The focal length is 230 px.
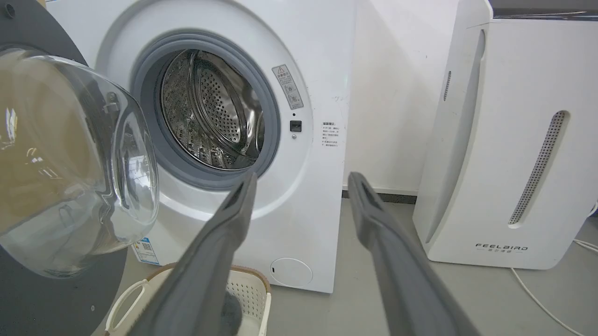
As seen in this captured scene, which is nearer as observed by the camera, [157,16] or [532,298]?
[157,16]

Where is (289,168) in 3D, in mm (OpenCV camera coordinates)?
(-19, 6, 488)

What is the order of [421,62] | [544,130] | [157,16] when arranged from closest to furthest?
[157,16], [544,130], [421,62]

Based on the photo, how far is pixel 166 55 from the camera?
0.442 m

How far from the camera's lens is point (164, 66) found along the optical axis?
48.3 centimetres

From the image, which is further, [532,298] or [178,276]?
[532,298]

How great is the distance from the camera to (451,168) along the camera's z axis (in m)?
0.613

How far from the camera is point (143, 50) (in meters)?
0.442

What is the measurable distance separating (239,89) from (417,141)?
70.1 cm

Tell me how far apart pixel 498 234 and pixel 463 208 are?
0.139 m

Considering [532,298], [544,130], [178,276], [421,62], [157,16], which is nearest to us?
[178,276]

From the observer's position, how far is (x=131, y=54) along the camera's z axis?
1.469 feet

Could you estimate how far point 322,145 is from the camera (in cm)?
43.5

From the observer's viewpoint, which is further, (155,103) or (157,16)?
(155,103)

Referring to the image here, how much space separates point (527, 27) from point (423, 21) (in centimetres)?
37.7

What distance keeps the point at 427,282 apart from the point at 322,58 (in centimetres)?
37.4

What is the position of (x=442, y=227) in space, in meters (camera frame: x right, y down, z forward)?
(0.413, 0.178, 0.654)

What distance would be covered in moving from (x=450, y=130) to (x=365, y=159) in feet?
1.278

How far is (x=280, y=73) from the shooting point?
41.1cm

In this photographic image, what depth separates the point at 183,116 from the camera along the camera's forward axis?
64.3cm

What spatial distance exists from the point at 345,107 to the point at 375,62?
20.94 inches

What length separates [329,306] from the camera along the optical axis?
2.001 ft

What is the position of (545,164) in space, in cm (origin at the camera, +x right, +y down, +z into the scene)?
(57.2, -0.3, 50.9)
